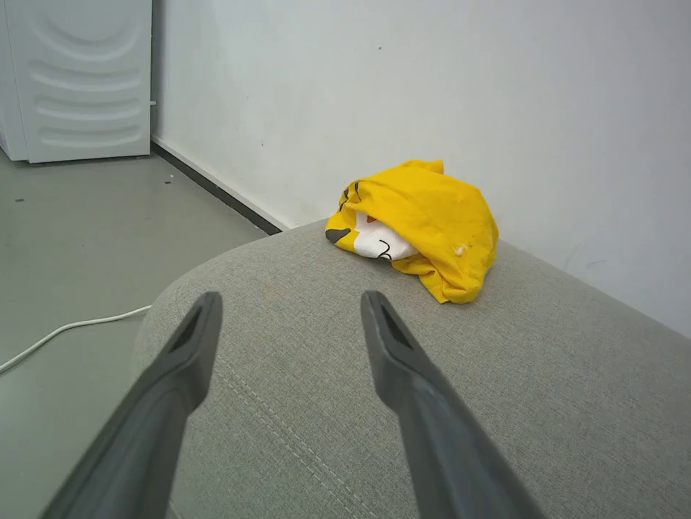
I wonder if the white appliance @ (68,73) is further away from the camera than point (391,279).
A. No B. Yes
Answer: B.
